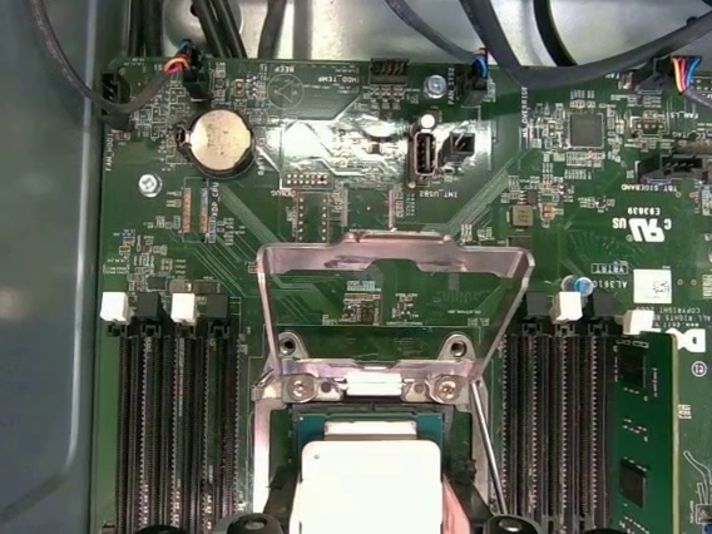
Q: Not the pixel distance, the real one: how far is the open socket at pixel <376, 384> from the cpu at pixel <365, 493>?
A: 0.032 meters
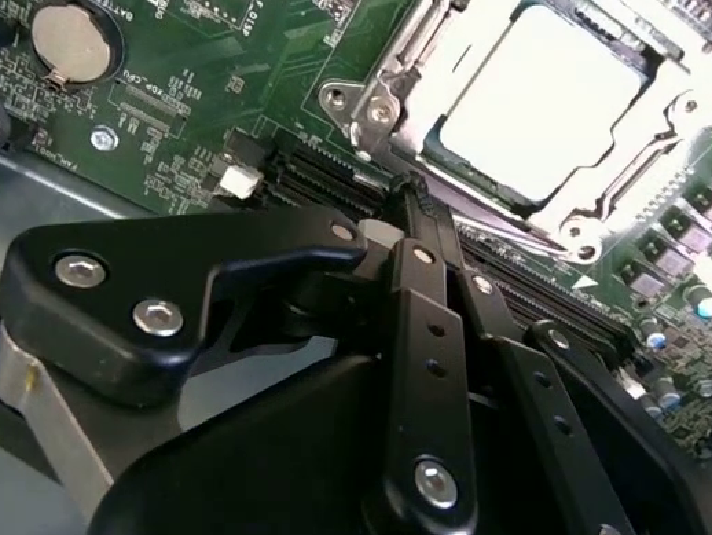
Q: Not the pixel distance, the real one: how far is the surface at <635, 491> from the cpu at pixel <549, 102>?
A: 0.097 meters
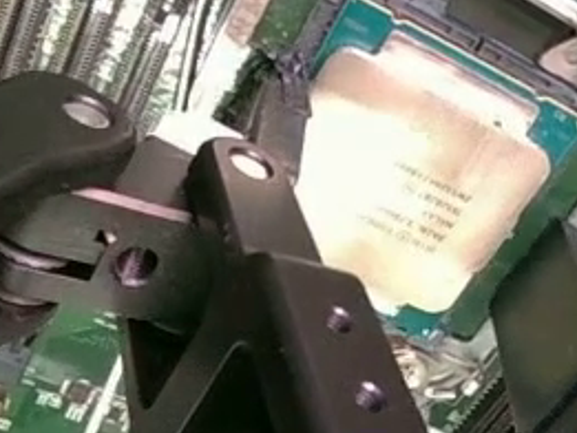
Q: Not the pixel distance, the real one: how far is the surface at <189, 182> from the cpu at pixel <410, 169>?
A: 0.047 meters
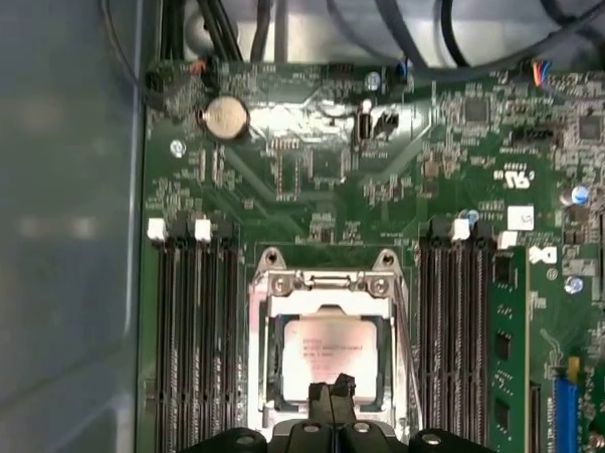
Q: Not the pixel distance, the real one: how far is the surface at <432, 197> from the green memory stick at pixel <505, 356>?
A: 0.080 meters
